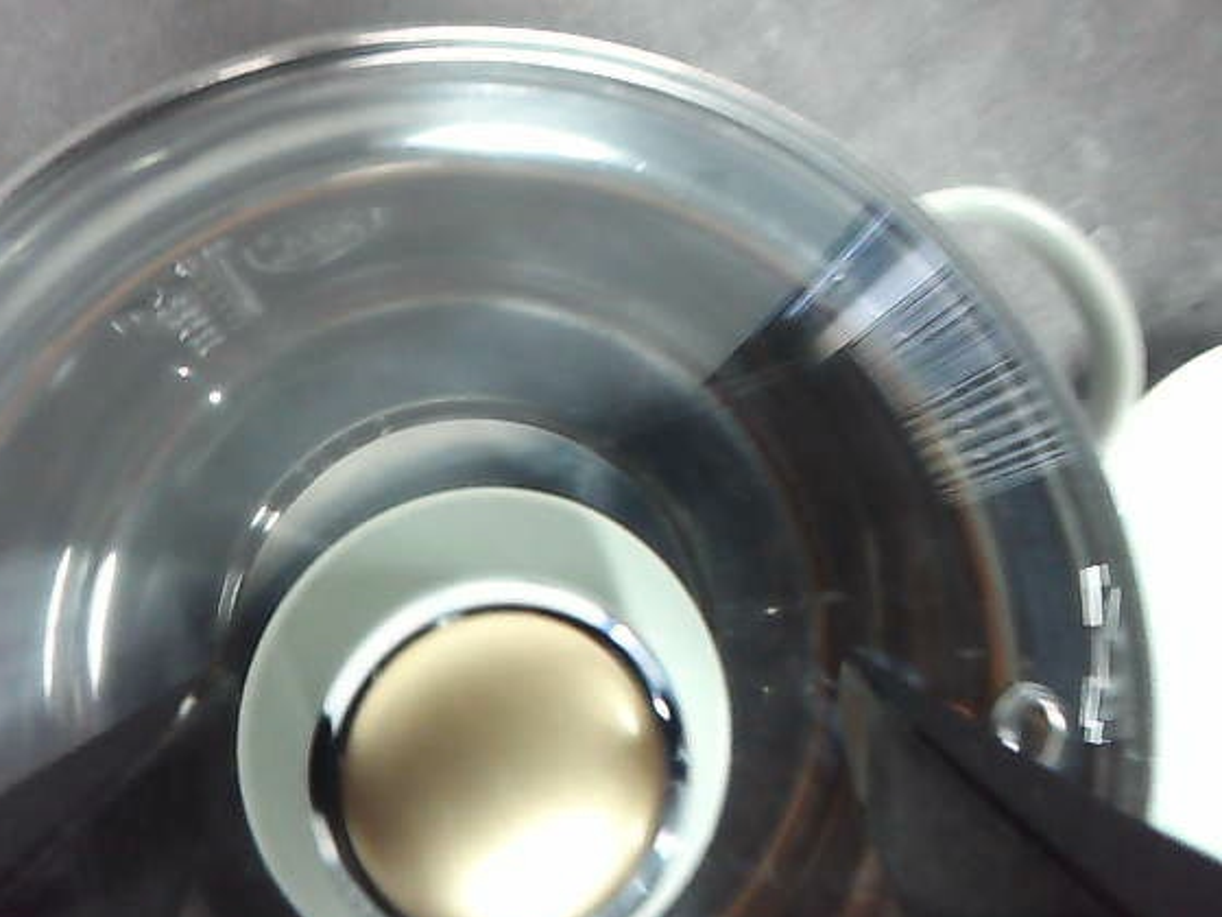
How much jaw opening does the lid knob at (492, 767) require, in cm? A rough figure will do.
4

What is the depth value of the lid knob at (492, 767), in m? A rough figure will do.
0.12

